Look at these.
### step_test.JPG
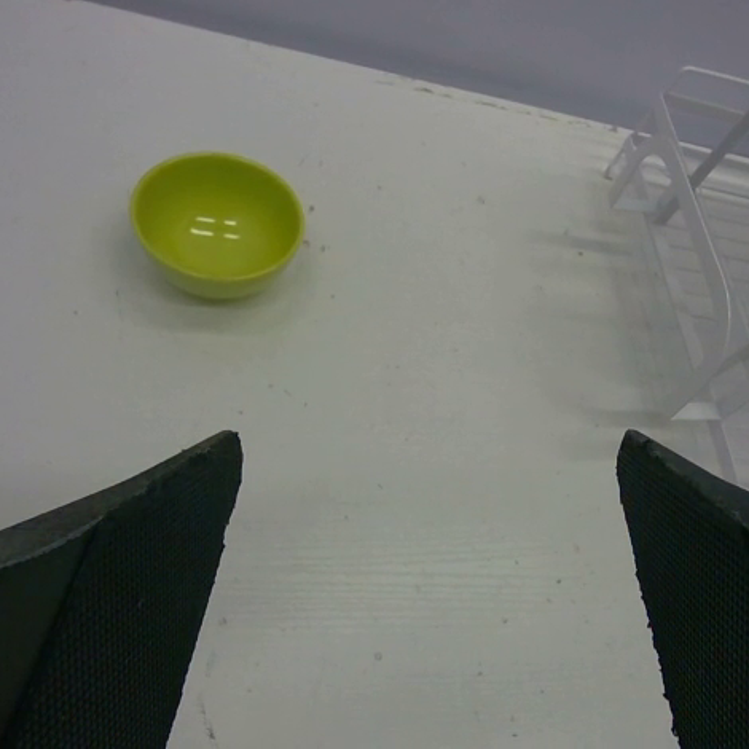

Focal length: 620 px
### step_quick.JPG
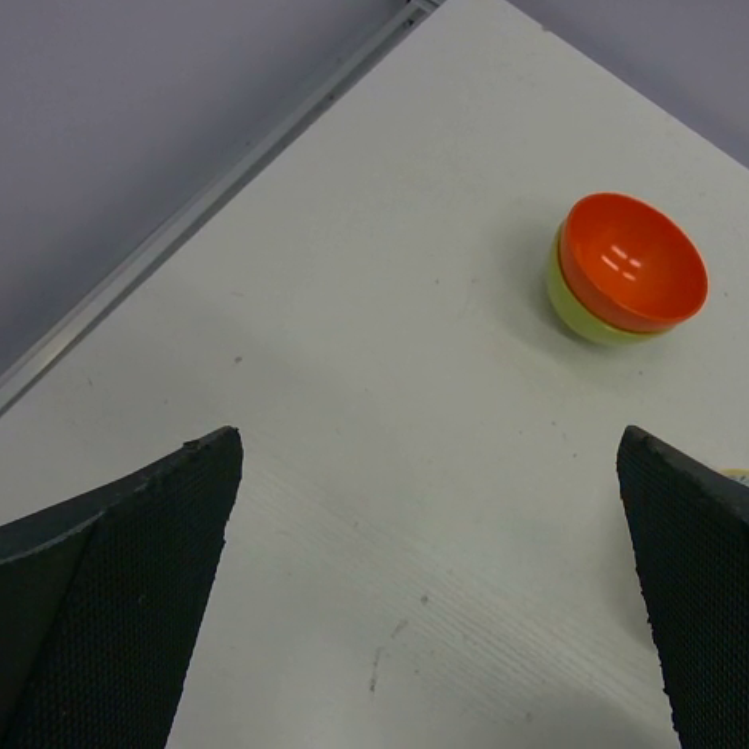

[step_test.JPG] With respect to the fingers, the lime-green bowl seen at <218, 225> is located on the left.
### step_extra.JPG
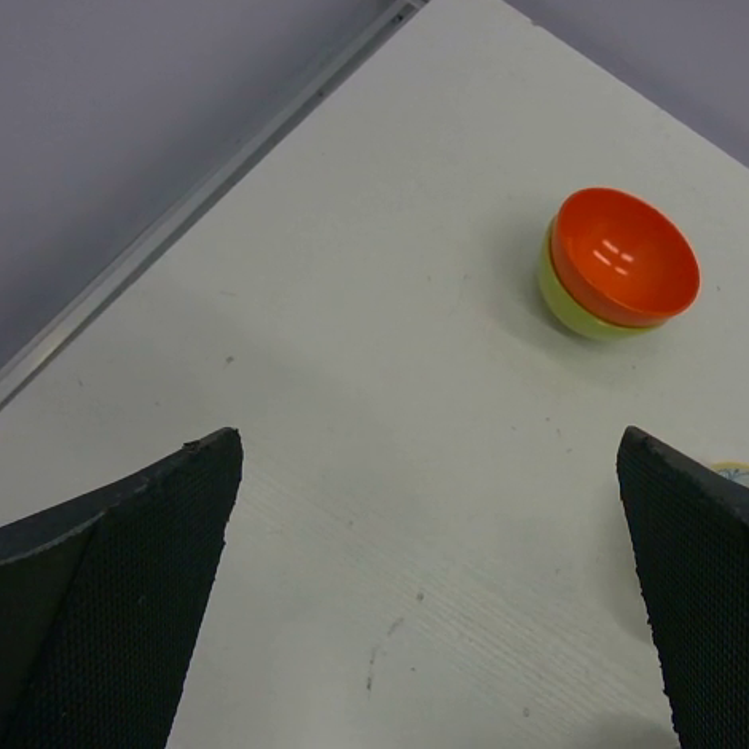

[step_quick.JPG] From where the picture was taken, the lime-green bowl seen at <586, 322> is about 433 mm away.
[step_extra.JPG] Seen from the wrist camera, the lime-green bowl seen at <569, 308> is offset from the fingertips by 89 mm to the right.
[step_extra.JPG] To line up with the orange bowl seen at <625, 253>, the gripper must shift right.
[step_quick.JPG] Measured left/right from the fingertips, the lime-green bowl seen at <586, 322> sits 101 mm to the right.
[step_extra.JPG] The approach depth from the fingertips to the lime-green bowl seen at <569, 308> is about 240 mm.
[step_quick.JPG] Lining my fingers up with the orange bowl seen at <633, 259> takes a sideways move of 144 mm to the right.
